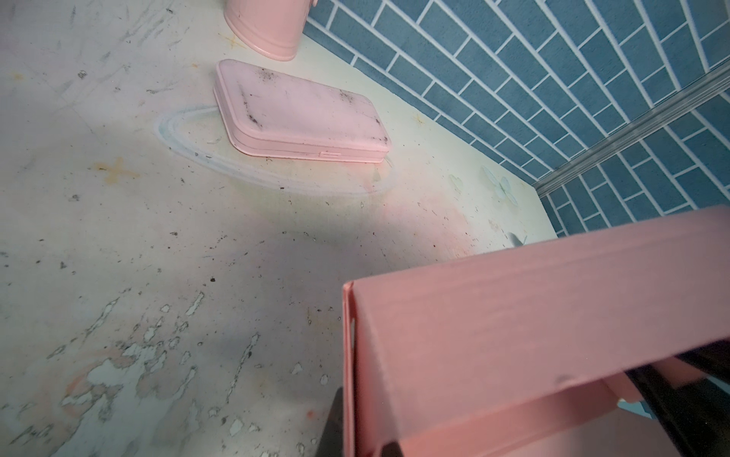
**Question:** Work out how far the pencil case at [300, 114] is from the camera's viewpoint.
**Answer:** 0.270 m from the camera.

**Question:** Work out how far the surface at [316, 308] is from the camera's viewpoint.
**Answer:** 0.221 m from the camera.

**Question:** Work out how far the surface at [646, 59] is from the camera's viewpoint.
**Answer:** 0.499 m from the camera.

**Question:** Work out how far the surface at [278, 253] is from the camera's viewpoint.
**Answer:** 0.224 m from the camera.

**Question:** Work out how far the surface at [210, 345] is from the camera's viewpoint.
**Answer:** 0.171 m from the camera.

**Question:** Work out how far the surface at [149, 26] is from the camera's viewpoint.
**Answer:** 0.254 m from the camera.

